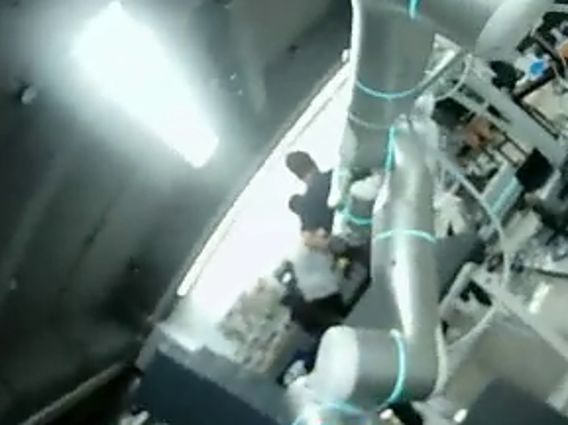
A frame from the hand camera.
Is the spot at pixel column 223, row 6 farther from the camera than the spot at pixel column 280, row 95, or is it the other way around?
The spot at pixel column 280, row 95 is further.
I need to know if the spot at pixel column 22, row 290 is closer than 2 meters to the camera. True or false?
false
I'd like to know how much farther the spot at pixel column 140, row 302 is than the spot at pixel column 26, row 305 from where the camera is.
2.50 meters, approximately.
